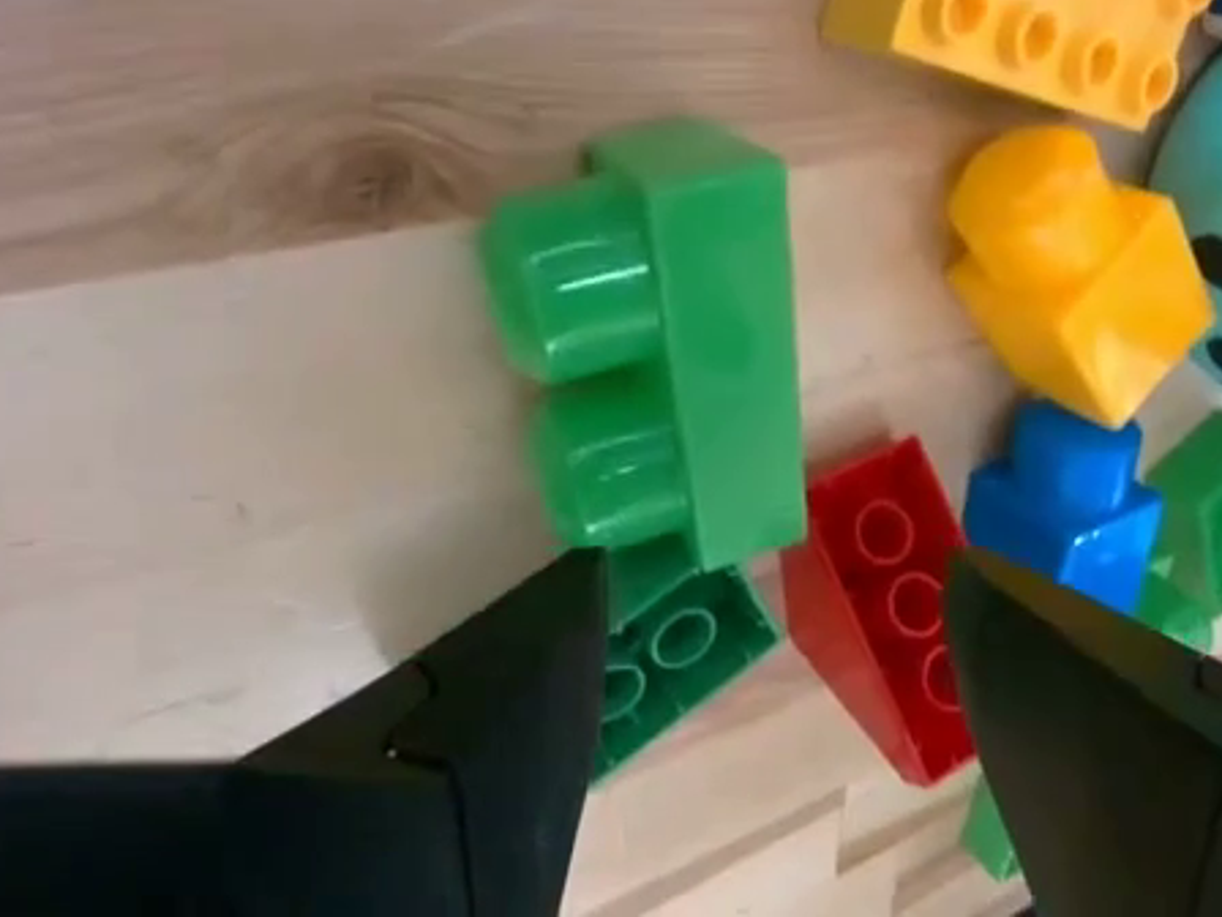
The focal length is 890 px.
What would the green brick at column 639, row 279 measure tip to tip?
~6.1cm
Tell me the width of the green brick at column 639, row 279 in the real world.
~4.0cm
